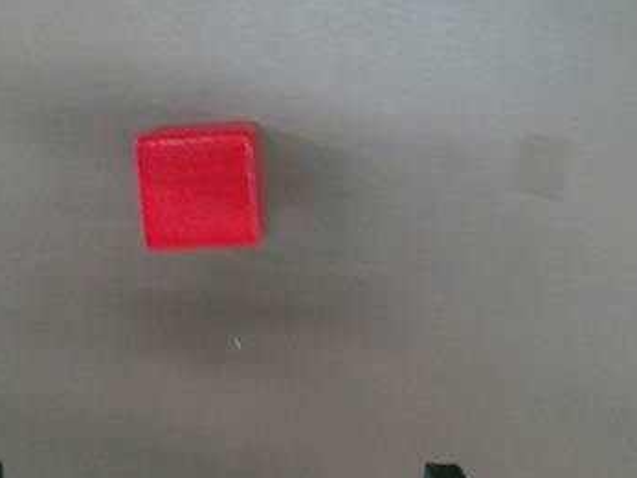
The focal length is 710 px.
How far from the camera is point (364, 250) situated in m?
0.36

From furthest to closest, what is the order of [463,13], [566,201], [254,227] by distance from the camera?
[566,201]
[463,13]
[254,227]

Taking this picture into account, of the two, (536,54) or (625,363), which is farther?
(625,363)

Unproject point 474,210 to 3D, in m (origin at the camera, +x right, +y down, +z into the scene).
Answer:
(0.076, -0.014, 0.358)

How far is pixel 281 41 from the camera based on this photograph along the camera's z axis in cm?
33.2

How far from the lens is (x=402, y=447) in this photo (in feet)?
1.29

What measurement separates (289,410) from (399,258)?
0.10m

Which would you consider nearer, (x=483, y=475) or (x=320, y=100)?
(x=320, y=100)

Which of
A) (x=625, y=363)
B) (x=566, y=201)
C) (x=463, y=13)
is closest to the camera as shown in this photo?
(x=463, y=13)

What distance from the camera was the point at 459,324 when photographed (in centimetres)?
37.4

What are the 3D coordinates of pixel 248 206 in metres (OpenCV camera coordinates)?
(-0.031, -0.014, 0.309)

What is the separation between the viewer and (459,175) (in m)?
0.35

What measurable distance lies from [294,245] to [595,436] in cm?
19.2

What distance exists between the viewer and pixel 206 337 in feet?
1.22

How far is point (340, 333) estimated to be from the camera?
14.70 inches

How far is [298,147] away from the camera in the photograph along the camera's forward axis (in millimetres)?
346

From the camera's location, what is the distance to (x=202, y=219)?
309 millimetres

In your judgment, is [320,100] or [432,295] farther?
[432,295]

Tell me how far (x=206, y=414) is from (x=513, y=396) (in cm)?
16.3

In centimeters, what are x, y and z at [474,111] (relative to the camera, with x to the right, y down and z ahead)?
(7.4, -6.1, 34.4)

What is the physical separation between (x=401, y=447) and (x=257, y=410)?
3.14 inches

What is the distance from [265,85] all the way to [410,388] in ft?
0.57

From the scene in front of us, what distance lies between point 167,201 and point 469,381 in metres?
0.19
